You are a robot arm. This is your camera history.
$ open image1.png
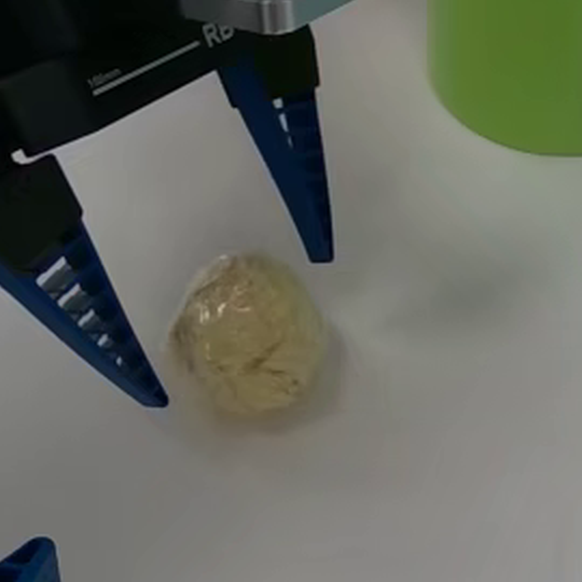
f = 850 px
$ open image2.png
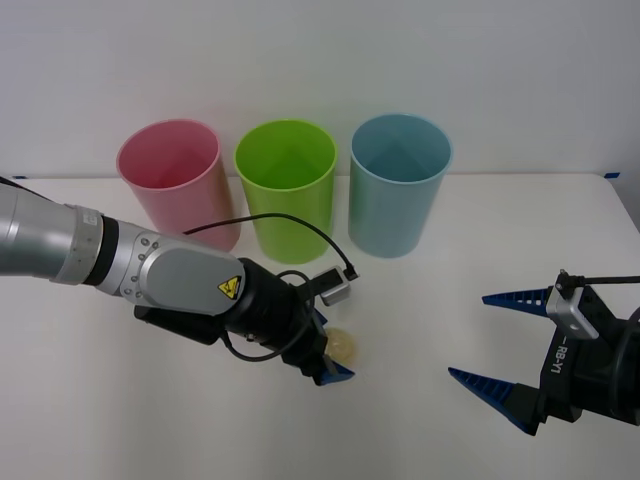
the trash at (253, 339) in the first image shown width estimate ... 6 cm
